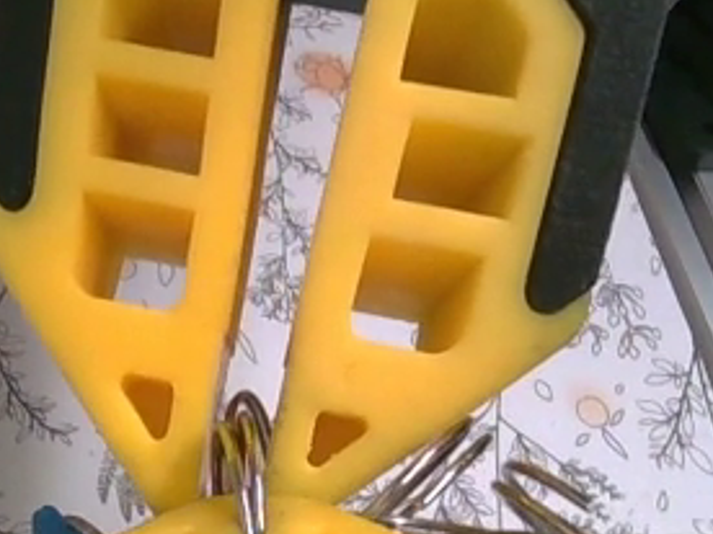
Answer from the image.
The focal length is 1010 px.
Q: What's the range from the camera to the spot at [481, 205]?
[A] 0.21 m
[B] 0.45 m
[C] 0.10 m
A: C
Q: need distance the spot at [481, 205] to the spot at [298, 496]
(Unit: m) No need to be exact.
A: 0.03 m
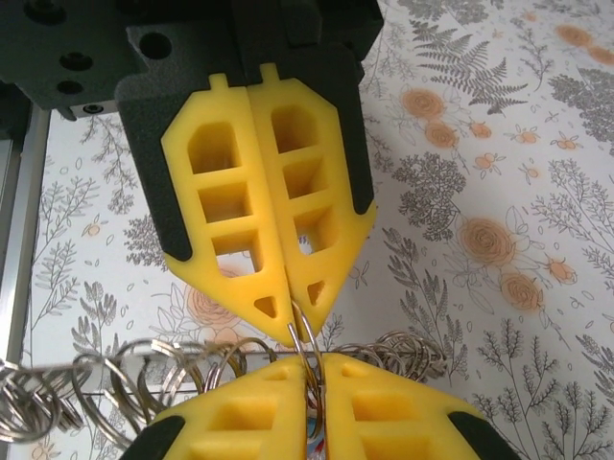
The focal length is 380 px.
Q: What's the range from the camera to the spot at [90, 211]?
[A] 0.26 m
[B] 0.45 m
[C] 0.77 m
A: A
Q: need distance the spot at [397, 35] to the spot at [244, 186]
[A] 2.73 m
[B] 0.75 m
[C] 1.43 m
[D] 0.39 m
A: D
